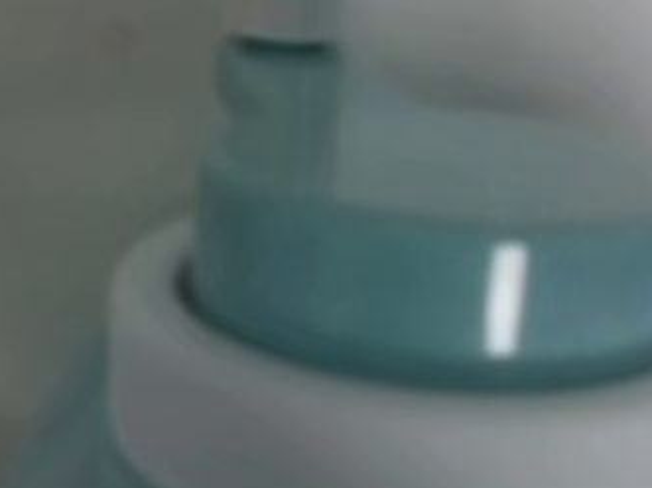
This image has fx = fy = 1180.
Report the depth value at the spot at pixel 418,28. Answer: 5.1in
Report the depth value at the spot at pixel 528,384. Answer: 5.5in
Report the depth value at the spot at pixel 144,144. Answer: 5.2in
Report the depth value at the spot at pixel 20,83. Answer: 5.1in
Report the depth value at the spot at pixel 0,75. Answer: 5.1in
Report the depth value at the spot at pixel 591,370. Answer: 5.5in
